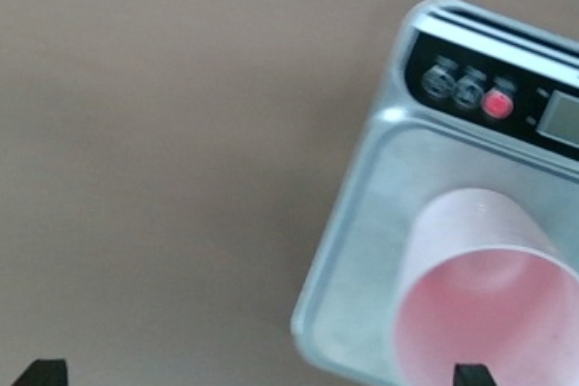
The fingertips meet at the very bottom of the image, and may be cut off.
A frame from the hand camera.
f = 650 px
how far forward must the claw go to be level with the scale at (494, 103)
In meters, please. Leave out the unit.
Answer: 0.143
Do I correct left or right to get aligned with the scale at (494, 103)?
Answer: right
